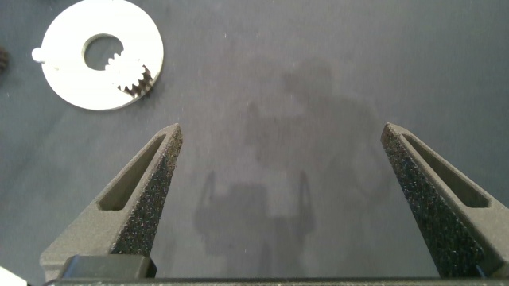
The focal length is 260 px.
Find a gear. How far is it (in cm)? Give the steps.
Location: (130, 72)
Opposite edges: (116, 87), (141, 62)
Apparent size = √((141 − 116)² + (87 − 62)²) = 35 px
Actual size ≈ 4.0 cm
Depth = focal length × actual size / apparent size = 260 × 4.0 / 35 = 29.7 cm
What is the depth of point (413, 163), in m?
0.098
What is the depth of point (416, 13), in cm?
33.1
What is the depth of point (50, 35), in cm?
29.8
